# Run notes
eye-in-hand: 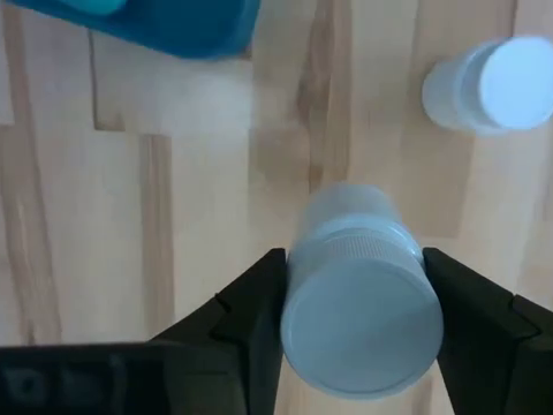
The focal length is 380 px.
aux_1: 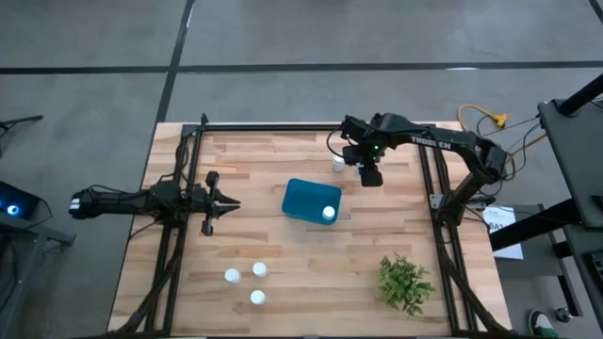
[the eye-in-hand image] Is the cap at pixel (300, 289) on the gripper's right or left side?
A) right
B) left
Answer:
B
